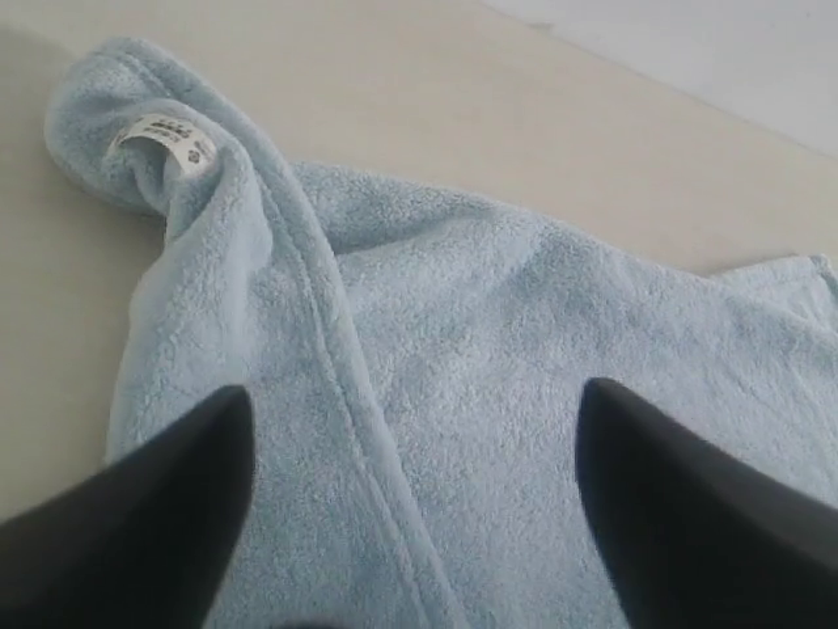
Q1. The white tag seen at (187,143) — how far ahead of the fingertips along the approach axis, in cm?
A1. 19.8 centimetres

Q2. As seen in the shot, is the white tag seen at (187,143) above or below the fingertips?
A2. Above

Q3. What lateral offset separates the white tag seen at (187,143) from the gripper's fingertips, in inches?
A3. Left: 4.2 inches

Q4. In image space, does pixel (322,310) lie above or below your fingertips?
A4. Above

